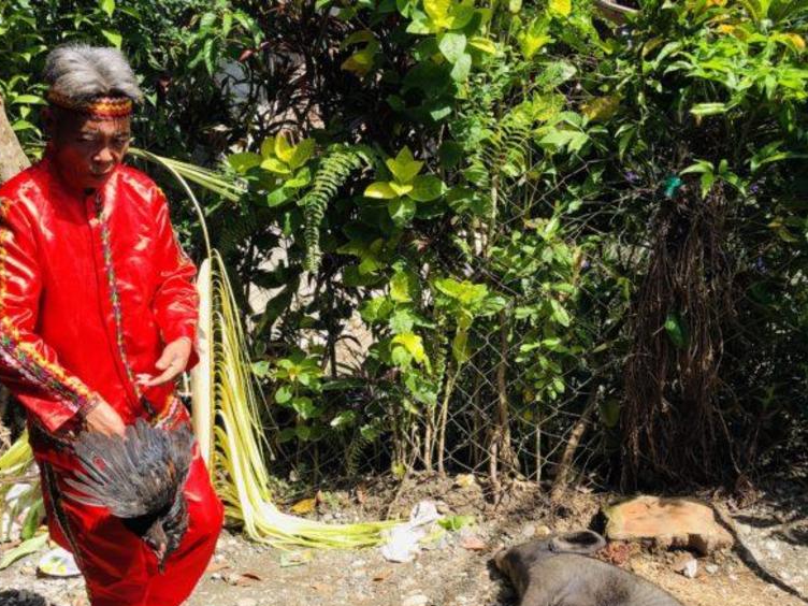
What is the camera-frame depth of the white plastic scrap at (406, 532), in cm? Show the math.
Opposite edges: (384, 558), (437, 509)
Actual span parallel to the image plane ≈ 30.2 cm
Span in pixels = √((437 − 384)² + (558 − 509)²) = 72 px
Focal length ≈ 980 px
Distance = focal length × actual span ÷ span in pixels = 980 × 30.2 ÷ 72 = 411.1 cm
